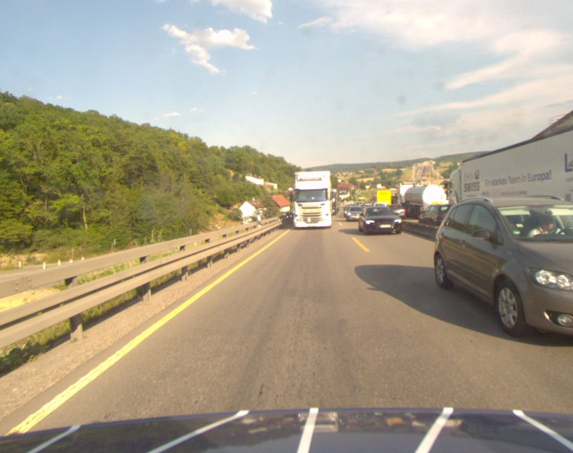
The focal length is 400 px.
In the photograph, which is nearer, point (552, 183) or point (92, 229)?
point (552, 183)

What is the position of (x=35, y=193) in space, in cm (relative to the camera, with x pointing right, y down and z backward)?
(-4404, -600, -7445)

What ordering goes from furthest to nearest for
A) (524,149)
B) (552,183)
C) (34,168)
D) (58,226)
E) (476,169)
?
(58,226), (34,168), (476,169), (524,149), (552,183)

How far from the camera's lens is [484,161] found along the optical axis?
19937 millimetres

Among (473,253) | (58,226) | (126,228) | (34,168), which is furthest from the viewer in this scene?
(126,228)

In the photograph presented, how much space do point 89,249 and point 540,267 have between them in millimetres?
80316

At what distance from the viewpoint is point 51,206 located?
7778 cm

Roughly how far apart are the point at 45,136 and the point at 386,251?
74396 mm

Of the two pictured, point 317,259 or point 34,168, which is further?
point 34,168

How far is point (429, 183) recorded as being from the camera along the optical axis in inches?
1433

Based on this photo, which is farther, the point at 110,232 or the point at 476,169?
the point at 110,232

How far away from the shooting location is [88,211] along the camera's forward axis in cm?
8067

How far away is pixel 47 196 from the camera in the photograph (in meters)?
76.9

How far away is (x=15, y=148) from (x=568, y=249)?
76767 millimetres

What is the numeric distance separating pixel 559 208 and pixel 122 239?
7730cm

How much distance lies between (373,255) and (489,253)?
25.8 ft

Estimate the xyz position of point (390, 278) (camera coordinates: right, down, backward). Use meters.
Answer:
(2.38, 1.15, -8.74)

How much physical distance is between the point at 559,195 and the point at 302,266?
32.6ft

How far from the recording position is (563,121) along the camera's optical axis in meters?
28.9

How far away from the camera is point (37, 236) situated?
2772 inches

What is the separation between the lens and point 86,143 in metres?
77.0

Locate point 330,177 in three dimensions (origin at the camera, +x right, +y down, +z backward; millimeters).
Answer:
(3577, -3769, -29900)

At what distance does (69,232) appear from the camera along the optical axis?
7828 cm
